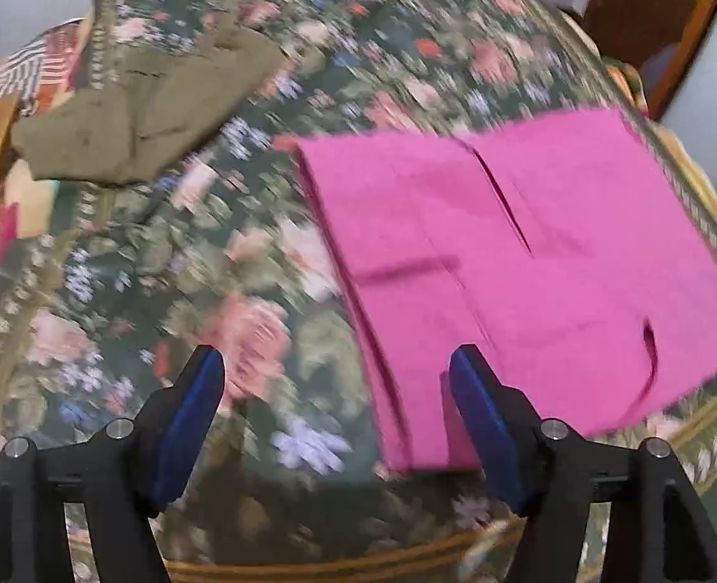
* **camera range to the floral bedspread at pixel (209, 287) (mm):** 210
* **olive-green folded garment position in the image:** (146, 123)
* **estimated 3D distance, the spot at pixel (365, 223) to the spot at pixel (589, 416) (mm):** 137
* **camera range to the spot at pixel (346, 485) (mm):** 138
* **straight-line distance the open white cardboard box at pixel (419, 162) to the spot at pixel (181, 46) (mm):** not in view
